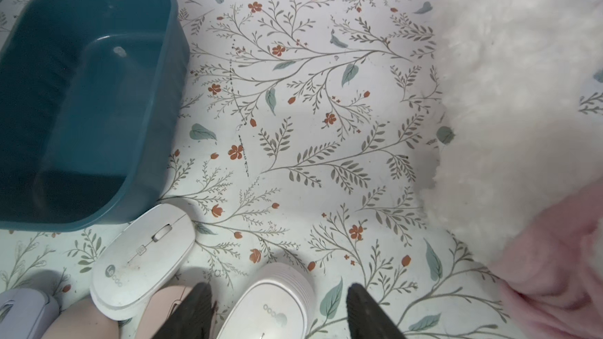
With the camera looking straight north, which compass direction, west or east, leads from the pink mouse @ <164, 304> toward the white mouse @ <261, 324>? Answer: East.
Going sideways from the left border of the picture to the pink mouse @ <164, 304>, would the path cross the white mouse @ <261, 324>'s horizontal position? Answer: No.
